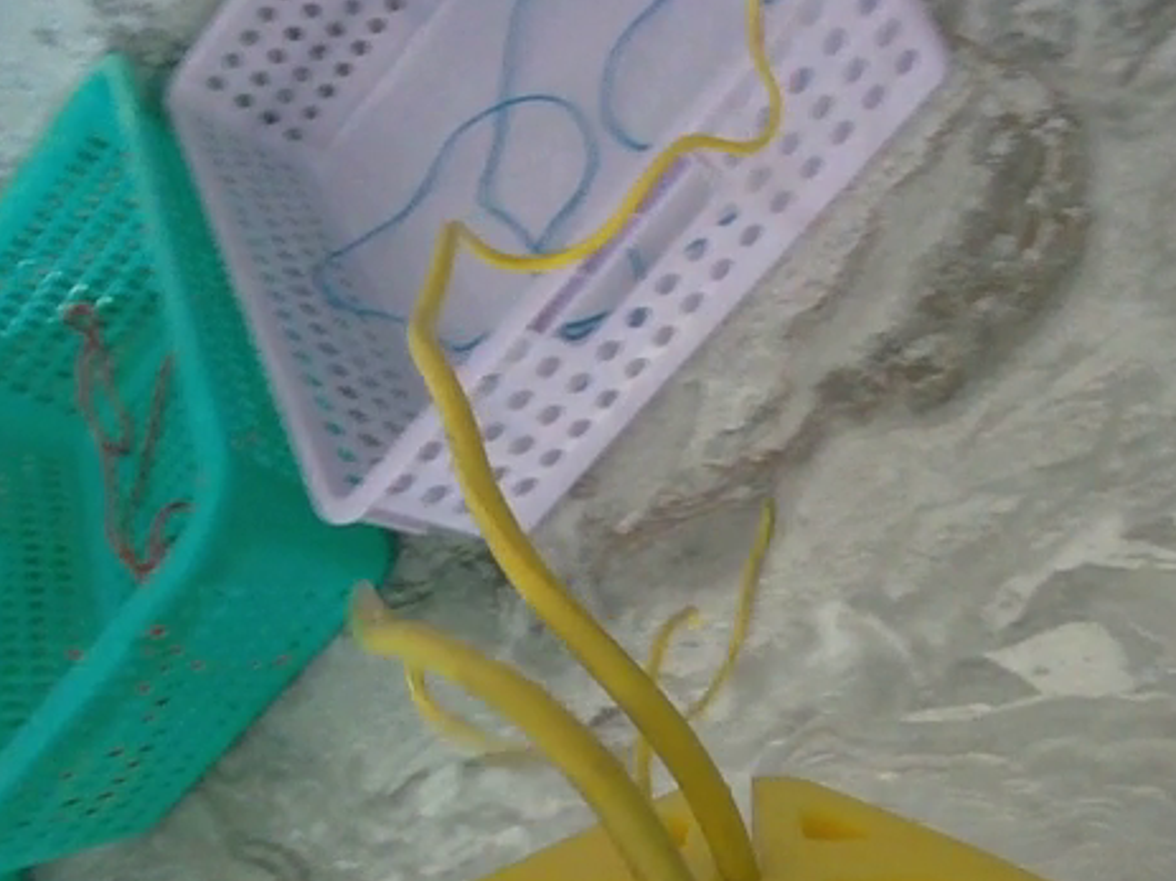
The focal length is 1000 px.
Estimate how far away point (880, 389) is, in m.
0.32
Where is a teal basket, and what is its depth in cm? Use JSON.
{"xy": [82, 686], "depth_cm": 32.2}
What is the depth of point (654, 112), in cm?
41.0
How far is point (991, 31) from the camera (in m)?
0.33
